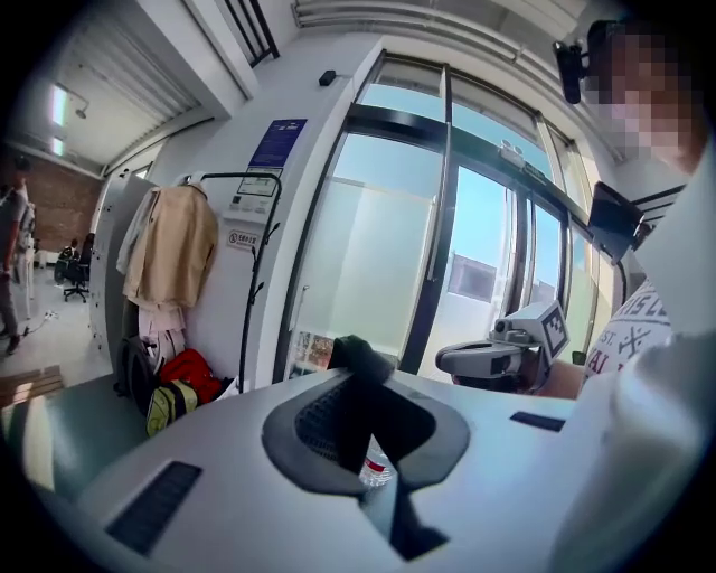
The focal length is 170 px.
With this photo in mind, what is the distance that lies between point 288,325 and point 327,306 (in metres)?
0.337

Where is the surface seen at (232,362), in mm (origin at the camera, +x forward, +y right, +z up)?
(973, -887, -537)

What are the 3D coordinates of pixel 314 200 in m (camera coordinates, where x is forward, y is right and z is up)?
(1.189, -0.328, 0.652)

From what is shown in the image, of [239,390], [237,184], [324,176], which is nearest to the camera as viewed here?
[239,390]

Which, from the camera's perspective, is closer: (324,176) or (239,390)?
(239,390)

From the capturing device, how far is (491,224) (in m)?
1.214

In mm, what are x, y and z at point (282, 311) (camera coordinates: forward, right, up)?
(1186, -559, -189)

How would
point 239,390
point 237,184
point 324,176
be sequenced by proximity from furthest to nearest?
point 324,176 > point 237,184 > point 239,390

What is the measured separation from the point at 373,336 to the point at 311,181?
124.1 cm

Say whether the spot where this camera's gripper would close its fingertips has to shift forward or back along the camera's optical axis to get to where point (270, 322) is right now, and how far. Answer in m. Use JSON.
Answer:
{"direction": "forward", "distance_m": 0.921}

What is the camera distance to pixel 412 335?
1.191m

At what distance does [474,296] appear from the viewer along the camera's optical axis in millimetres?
1209

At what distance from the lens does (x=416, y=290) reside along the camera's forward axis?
1266 mm

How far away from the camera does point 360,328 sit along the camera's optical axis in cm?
128.6

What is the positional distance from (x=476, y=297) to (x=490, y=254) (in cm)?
39.6

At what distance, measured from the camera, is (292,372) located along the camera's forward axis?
1438 mm

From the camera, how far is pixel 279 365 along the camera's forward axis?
121.0 cm

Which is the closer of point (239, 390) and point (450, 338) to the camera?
point (239, 390)

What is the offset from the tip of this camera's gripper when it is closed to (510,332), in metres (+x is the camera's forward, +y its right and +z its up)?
(0.071, 0.202, -0.011)

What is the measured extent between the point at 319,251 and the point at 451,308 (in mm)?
1127

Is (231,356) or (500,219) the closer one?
(231,356)

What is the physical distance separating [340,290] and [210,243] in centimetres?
100.3

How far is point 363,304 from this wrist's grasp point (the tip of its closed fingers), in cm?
118.1

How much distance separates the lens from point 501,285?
1.198 meters

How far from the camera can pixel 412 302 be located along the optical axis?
50.18 inches

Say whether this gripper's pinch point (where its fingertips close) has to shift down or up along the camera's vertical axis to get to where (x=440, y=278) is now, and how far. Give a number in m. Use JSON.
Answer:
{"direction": "up", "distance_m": 0.114}

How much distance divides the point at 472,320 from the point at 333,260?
122.1cm
